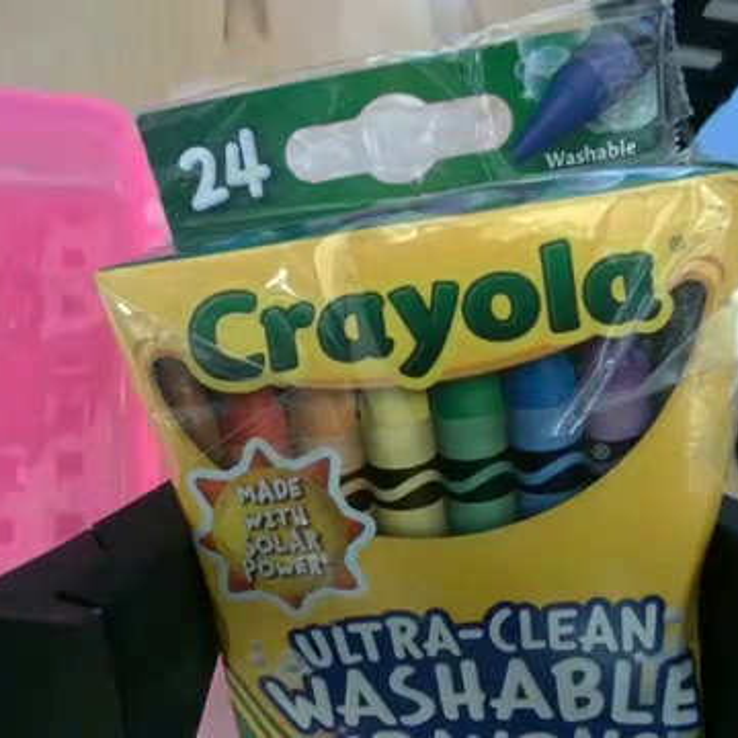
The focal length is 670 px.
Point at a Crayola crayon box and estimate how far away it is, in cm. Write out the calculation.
Location: (443, 376)
Edges: (188, 519), (732, 441)
Size in the image = √((732 - 188)² + (519 - 441)²) = 550 px
True size ≈ 6.4 cm
Distance from the camera = focal length · true size / size in the image = 670 · 6.4 / 550 = 7.8 cm
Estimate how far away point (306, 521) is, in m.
0.08
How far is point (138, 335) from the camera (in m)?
0.07
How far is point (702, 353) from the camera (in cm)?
7.1
